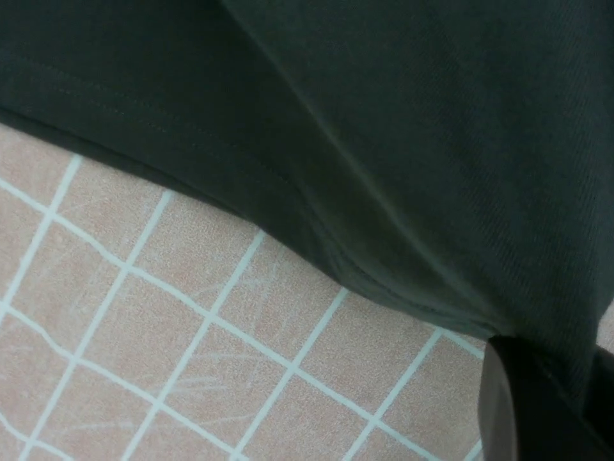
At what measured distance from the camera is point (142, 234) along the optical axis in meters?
0.232

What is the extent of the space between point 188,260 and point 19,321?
0.082m

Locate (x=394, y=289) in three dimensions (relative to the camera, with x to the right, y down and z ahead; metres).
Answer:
(0.030, 0.020, 0.199)

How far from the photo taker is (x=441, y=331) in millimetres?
217

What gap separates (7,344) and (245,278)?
0.366 ft

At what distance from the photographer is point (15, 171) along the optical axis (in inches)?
9.31

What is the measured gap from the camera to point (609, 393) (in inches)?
3.70

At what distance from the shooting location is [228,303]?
23.1cm

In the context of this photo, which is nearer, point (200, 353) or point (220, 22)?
point (220, 22)

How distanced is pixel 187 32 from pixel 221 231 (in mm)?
74

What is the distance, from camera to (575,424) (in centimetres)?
8.7

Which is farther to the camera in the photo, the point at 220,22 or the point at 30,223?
the point at 30,223

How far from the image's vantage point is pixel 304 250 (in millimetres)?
214

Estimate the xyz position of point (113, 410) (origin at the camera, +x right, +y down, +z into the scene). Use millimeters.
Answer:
(-83, 77, 248)

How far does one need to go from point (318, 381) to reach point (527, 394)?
143 mm

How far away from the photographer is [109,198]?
232mm

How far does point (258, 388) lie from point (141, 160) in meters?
0.101

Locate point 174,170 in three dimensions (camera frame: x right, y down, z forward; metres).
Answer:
(-0.050, -0.023, 0.219)

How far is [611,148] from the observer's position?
18.8 cm

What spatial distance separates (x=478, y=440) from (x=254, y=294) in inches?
4.09
